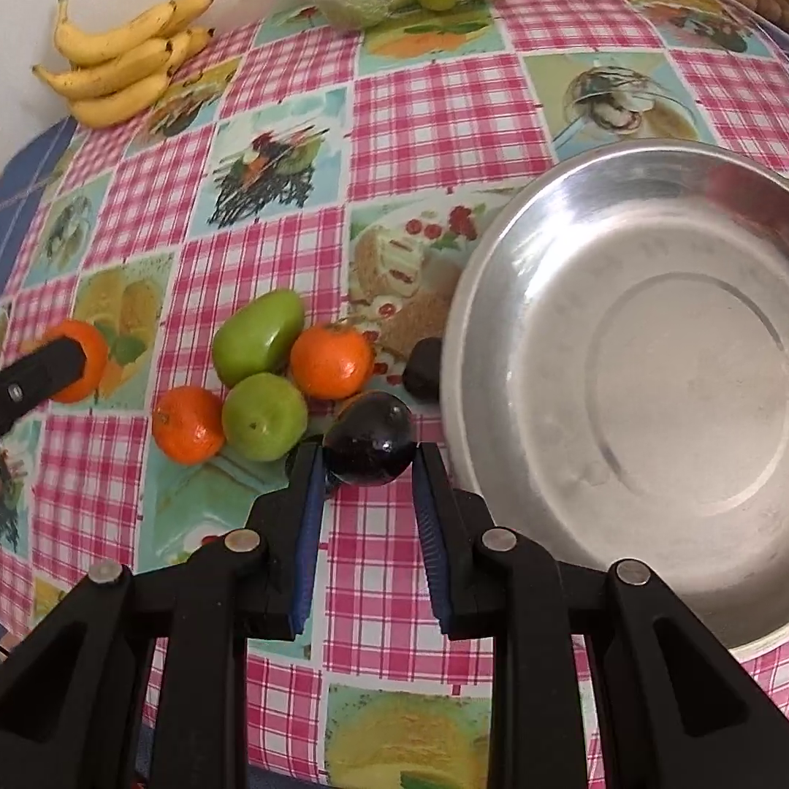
- When the dark plum is the comparison point, does the steel bowl at (672, 380) sit farther from the camera or closer to it?
A: farther
B: closer
- A
- In the picture, would the dark plum be moved right or left to get to the steel bowl at (672, 380)?
A: left
B: right
- B
- width of the dark plum less than 1.2 centimeters?
A: No
B: Yes
- A
